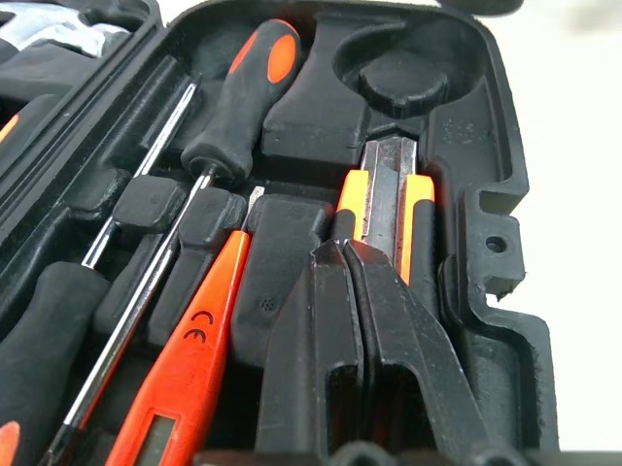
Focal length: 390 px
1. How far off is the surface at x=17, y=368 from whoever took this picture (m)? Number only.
0.089
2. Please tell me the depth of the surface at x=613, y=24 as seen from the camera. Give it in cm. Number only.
19.0
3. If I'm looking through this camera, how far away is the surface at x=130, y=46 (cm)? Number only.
15.2
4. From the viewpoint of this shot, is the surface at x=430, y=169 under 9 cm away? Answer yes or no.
No
